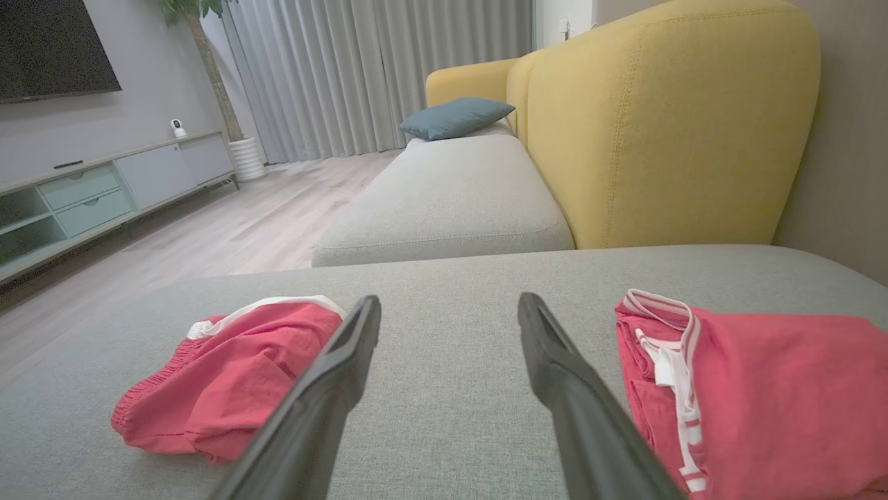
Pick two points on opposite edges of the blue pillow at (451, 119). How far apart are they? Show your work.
Actual size ≈ 51.0 cm
Edge pixels: (409, 133), (505, 103)
Apparent size = √((505 − 409)² + (133 − 103)²) = 101 px
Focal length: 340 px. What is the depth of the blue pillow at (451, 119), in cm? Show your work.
Depth = focal length × actual size ÷ apparent size = 340 × 51.0 ÷ 101 = 171.7 cm
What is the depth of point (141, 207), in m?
2.090
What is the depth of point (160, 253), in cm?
181.3
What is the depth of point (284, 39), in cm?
329.8
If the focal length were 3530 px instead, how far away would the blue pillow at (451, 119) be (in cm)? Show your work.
Depth = focal length × actual size ÷ apparent size = 3530 × 51.0 ÷ 101 = 1782.5 cm
